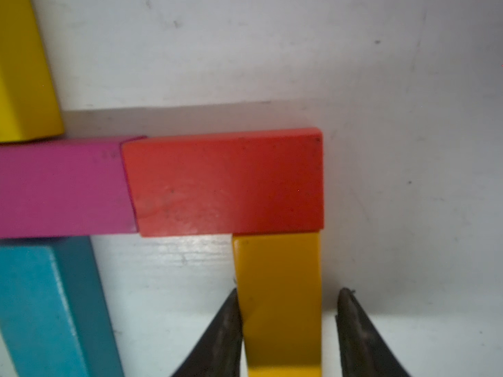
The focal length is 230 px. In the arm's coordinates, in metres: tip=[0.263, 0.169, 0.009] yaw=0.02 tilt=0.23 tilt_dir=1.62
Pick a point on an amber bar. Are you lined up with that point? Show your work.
Amber bar: pixel (280, 303)
Spot straight below the gripper: (297, 303)
Gap right in the image: about -0.006 m
Gap up in the image: about 0.009 m
Image right, in the arm's axes = (cos(yaw), sin(yaw)) = (cos(0.02), sin(0.02)) = (1.000, 0.020)
Image up, in the arm's axes = (-sin(yaw), cos(yaw)) = (-0.020, 1.000)
Move = gap right * image right + gap up * image up = -0.006 * (1.000, 0.020) + 0.009 * (-0.020, 1.000) = (-0.006, 0.009) m
Target = tip + move = (0.263, 0.169) + (-0.006, 0.009) = (0.257, 0.178) m
Length of the move = sqrt((-0.006)^2 + 0.009^2) = 0.011 m
Lined up (within 0.02 m)? 0.011 < 0.02, so yes
